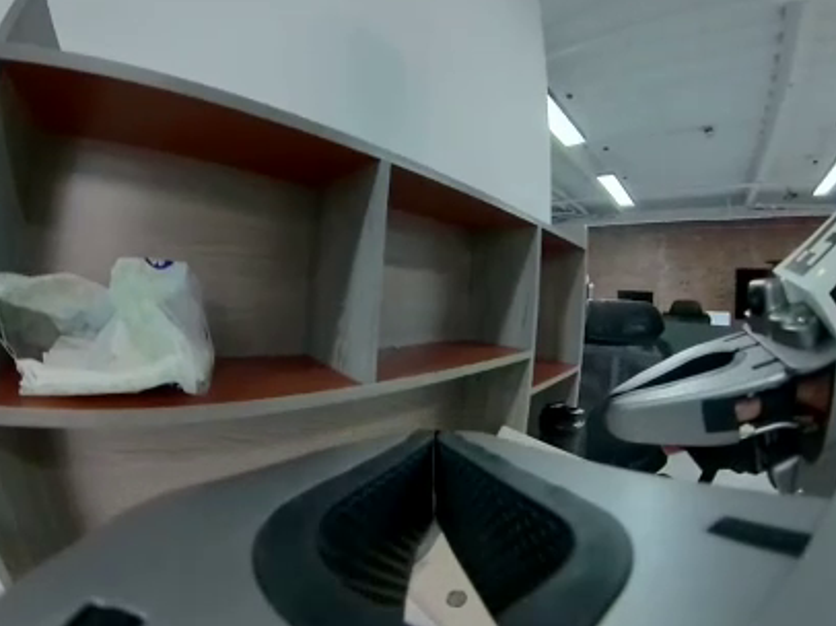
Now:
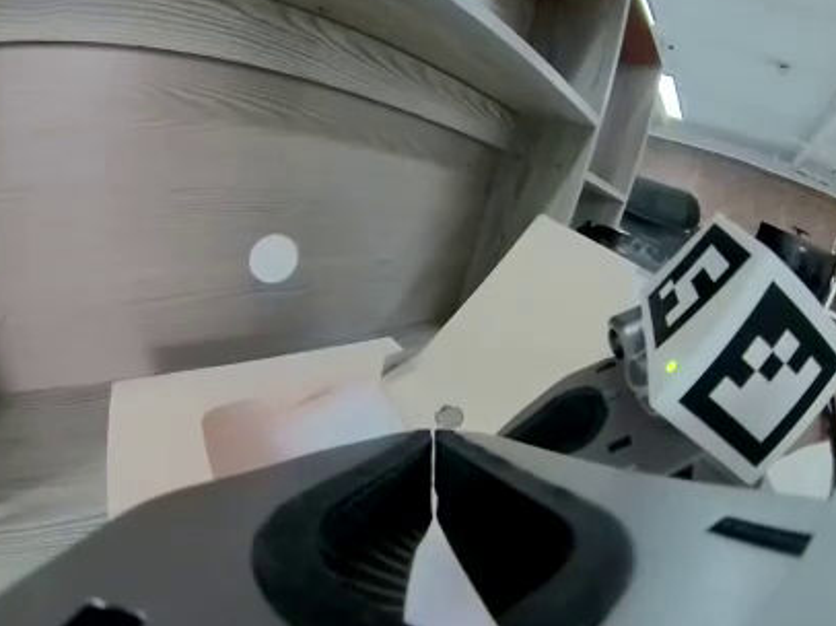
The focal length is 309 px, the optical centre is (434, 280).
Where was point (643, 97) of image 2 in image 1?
[575, 277]
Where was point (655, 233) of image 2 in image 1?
[624, 351]
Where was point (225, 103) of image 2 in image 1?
[269, 437]
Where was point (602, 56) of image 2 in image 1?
[526, 299]
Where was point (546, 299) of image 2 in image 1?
hidden
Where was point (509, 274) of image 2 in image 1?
hidden
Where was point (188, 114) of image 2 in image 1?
[247, 449]
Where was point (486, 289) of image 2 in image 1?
hidden
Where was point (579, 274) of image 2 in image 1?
hidden
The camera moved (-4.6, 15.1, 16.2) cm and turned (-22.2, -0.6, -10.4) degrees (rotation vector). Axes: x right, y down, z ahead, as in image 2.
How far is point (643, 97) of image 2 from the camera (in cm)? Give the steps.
In image 1: (575, 277)
Lens distortion: too large to triangulate
Depth by eye ≈ 47.4 cm
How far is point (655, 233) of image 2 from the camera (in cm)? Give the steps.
In image 1: (624, 351)
Lens distortion: too large to triangulate
Depth by eye ≈ 100.9 cm
